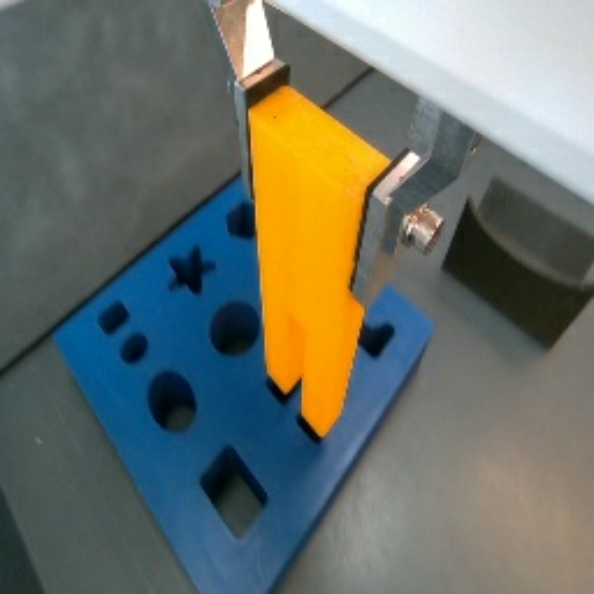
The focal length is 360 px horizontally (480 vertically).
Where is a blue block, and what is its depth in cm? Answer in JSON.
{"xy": [177, 337], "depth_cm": 30.0}
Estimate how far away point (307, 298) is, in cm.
16.3
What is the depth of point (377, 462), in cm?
30.1
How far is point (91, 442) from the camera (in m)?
0.310
